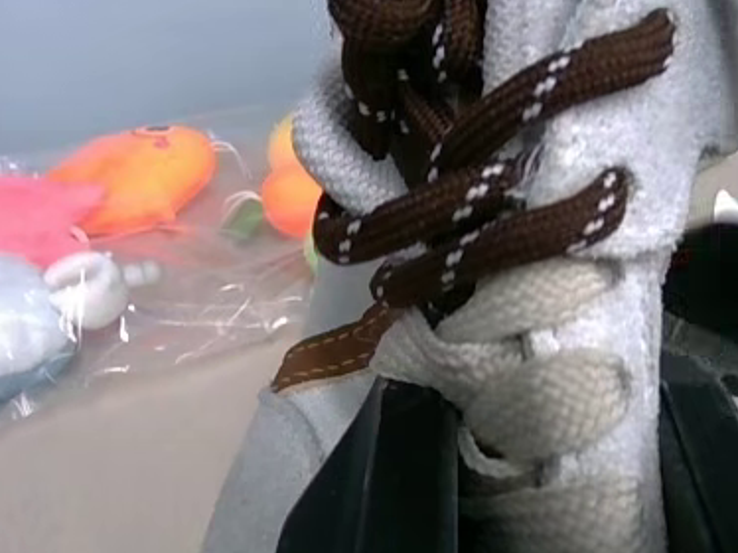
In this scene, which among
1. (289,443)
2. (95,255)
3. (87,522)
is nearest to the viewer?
(289,443)

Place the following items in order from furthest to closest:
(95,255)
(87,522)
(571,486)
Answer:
(95,255), (87,522), (571,486)

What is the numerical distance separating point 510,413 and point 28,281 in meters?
0.325

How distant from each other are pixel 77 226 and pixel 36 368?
0.323 ft

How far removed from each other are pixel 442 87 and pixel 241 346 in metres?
0.298

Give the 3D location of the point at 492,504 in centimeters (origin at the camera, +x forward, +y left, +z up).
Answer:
(6.8, -1.1, -2.1)

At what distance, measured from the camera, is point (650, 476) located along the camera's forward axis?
0.064 meters

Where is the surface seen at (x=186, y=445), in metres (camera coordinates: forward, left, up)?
(0.327, 0.075, -0.070)

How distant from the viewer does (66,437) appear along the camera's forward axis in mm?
334

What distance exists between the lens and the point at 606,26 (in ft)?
0.224

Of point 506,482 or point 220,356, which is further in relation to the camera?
point 220,356

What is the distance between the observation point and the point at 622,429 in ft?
0.211

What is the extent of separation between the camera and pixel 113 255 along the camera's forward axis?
391 mm

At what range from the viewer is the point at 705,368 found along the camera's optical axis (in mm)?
76

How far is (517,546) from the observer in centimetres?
6.6

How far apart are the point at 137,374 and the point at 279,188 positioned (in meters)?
0.135

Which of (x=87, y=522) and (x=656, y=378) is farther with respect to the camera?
(x=87, y=522)

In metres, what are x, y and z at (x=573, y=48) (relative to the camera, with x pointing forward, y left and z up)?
(0.068, -0.018, 0.020)

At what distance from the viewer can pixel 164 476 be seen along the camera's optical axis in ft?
1.026

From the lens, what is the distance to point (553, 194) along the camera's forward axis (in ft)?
0.219

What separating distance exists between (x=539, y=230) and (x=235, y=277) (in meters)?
0.332

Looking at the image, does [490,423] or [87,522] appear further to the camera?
[87,522]

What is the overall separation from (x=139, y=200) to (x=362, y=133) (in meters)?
0.370
